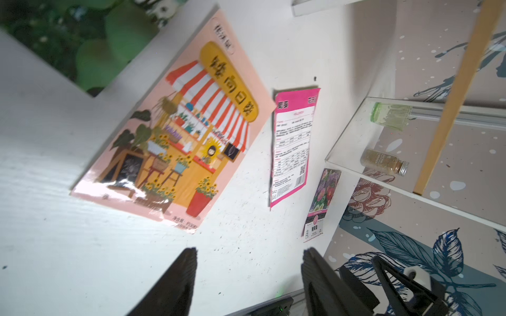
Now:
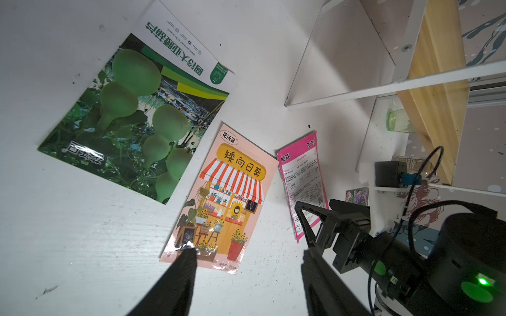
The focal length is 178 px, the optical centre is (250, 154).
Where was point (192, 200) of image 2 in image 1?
[147, 112]
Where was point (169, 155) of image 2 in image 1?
[114, 11]
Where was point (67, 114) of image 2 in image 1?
out of view
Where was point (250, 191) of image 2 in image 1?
[234, 131]
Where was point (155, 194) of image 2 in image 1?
[73, 71]
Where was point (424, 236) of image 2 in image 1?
[368, 225]
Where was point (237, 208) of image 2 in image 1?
[212, 149]
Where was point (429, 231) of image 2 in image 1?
[373, 222]
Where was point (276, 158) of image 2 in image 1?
[274, 100]
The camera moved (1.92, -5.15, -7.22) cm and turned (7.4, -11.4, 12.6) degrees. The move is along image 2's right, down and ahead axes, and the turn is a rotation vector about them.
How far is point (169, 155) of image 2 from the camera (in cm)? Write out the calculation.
Same point in image 1: (114, 11)
Lens distortion: small, but non-square pixels can throw off triangulation
Depth by eye: about 20.5 cm
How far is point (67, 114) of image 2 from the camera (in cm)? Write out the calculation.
Same point in image 1: out of view, so can't triangulate
Depth by eye: about 15.7 cm
